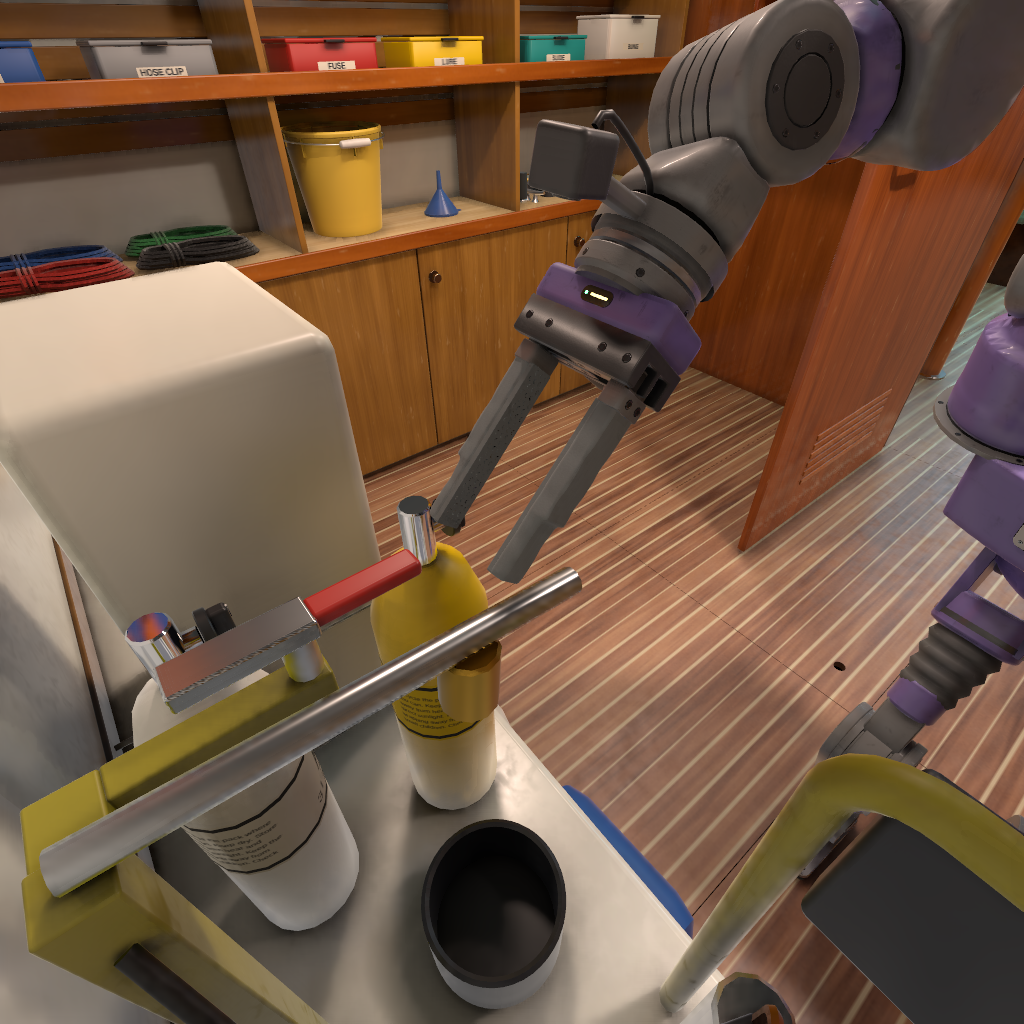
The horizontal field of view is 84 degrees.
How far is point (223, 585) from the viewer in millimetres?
552

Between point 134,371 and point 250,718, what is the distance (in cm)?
31.3

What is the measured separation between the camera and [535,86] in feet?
6.862

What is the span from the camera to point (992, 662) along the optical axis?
27.54 inches

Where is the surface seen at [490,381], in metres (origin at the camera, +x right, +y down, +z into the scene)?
(-0.079, -0.480, 2.087)

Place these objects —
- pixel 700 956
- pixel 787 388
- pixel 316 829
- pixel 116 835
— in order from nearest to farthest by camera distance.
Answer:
1. pixel 116 835
2. pixel 700 956
3. pixel 316 829
4. pixel 787 388

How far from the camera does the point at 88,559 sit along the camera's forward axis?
0.462m

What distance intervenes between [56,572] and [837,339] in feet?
5.341

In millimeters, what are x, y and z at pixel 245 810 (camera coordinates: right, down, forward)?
(-206, 231, 438)

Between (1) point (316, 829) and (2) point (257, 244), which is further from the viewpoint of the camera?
(2) point (257, 244)

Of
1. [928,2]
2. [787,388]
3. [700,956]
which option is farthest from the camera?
[787,388]

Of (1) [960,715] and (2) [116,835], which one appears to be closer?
(2) [116,835]

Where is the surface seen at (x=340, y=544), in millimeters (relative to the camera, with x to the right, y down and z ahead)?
(-187, 35, 619)

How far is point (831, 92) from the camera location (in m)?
0.241

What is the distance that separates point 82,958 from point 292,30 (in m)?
2.074

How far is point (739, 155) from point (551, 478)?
0.519ft

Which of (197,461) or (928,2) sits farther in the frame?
(197,461)

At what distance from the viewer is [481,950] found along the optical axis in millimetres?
597

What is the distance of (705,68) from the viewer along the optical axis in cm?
24.5

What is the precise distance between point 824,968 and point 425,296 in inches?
70.98

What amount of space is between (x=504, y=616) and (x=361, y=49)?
1.726m

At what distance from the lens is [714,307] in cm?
237.9

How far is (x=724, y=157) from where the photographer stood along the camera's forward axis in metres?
0.238
